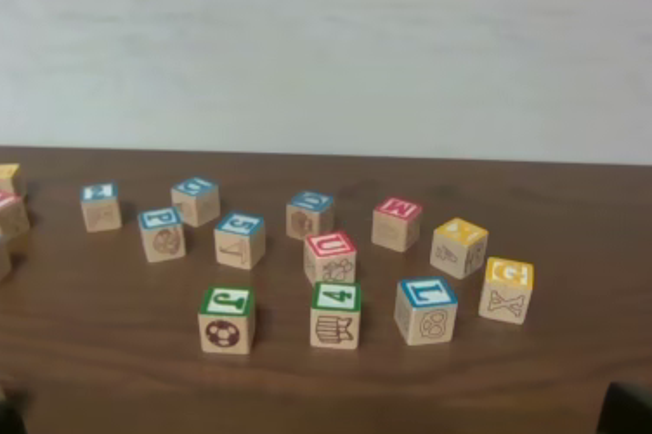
**Which direction of camera yaw, right or left, would bring the block seen at (427, 304) closer to the middle of the image?**
right

**To get the block seen at (427, 304) sliding away from the cube seen at (226, 318), which side of it do I hit, right or left, camera view?**
left

